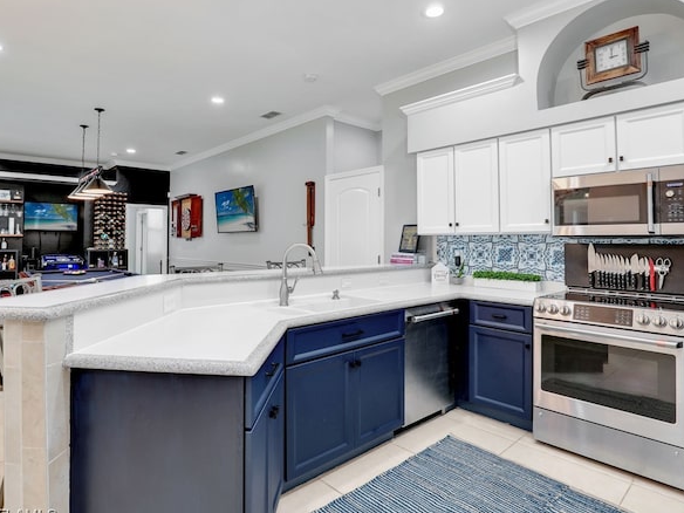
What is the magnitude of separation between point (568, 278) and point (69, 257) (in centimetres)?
886

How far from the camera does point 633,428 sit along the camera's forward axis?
2.23 m

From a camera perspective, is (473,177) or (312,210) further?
(312,210)

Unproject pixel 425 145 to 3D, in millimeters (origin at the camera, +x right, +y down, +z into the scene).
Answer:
(765, -1013, 3645)

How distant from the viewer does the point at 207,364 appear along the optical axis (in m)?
1.36

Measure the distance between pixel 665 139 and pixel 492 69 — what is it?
5.29 ft

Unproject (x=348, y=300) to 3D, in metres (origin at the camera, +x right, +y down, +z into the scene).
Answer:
(0.04, 0.29, 2.67)

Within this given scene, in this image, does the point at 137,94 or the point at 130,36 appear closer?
the point at 130,36

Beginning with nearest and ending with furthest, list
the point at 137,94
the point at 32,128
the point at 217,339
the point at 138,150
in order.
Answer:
the point at 217,339, the point at 137,94, the point at 32,128, the point at 138,150

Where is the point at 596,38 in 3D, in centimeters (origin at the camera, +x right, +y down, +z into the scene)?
(192, -165, 299)

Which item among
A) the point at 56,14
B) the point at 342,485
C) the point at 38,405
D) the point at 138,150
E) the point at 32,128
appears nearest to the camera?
the point at 38,405

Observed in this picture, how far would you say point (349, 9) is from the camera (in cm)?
300

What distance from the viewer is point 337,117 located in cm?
526

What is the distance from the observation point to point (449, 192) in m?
3.51

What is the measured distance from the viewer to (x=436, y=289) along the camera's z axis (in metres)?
3.22

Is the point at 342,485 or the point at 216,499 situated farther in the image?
the point at 342,485

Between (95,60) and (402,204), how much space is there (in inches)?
130

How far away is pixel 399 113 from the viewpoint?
4.30 metres

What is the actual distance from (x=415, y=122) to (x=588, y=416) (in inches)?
106

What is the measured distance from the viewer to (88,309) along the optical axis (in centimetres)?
151

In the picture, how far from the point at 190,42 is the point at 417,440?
3.68 metres

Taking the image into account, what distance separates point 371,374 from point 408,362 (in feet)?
1.24

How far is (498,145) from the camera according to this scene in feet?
10.5
